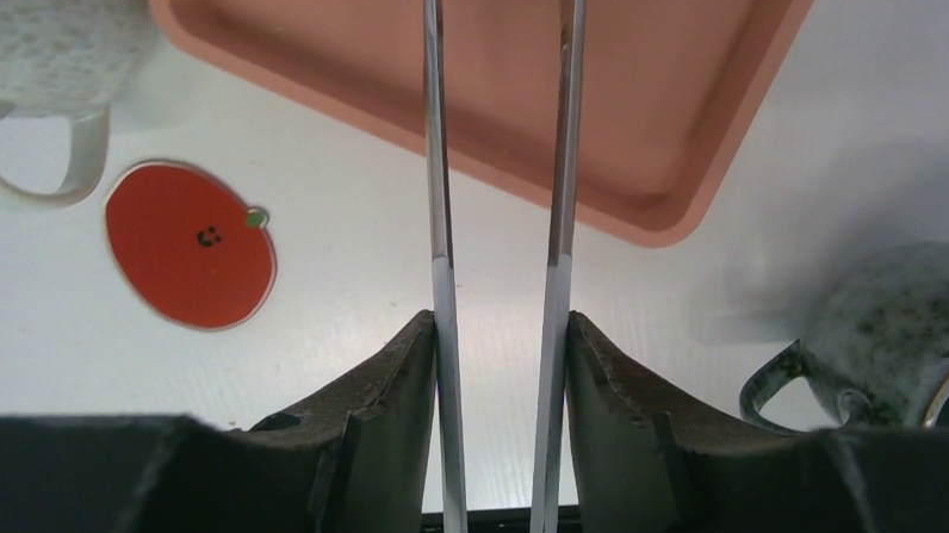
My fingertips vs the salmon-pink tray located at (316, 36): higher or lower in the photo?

Lower.

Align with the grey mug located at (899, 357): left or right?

Right.

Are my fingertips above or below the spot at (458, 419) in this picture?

Above.

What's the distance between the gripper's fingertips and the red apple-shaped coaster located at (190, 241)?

19 cm.

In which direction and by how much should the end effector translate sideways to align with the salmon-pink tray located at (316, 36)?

Left: 8 cm.

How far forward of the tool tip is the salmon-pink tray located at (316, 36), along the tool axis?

12 cm.

